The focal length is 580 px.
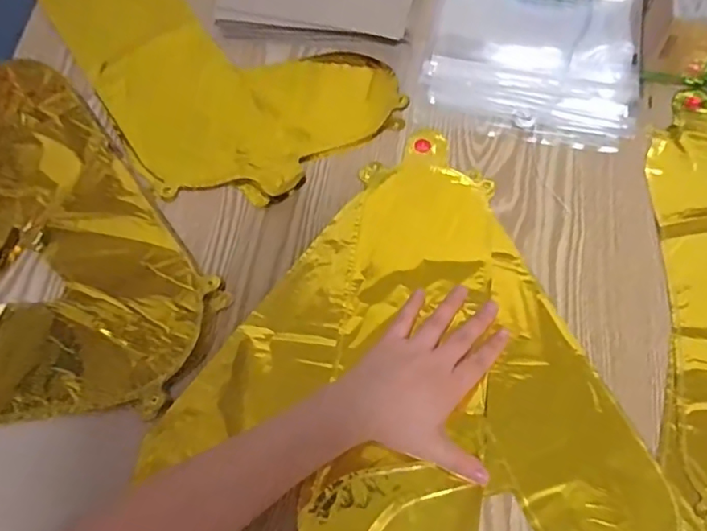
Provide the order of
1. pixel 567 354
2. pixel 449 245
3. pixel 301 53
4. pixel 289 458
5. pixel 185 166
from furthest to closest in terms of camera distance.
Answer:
pixel 301 53 > pixel 185 166 > pixel 449 245 > pixel 567 354 > pixel 289 458

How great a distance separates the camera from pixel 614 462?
1.339 feet

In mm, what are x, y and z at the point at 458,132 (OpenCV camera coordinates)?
(102, -124, 563)

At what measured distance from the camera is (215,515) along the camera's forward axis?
1.147 feet

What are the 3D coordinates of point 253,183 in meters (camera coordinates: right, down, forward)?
(-0.090, -0.072, 0.550)

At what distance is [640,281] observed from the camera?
18.79 inches

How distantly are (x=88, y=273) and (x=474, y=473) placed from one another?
14.19 inches

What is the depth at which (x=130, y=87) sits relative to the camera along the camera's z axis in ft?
1.991

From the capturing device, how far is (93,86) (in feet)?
1.999

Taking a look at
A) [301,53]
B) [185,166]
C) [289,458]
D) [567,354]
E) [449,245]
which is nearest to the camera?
[289,458]

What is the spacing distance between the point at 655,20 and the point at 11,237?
0.635m

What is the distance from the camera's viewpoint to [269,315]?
486mm

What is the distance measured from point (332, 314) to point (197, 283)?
4.67 inches

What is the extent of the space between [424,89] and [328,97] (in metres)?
0.094

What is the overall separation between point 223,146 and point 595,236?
35.2 cm

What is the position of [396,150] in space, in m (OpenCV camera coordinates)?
(0.042, -0.105, 0.555)

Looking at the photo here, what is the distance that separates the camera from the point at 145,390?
458 millimetres

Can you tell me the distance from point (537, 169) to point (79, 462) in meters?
0.463

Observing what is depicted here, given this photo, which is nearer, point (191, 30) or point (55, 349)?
point (55, 349)

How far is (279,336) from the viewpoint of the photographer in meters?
0.477

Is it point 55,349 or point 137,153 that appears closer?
point 55,349

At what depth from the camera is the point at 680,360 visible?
44.4cm

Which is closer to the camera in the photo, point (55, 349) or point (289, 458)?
point (289, 458)
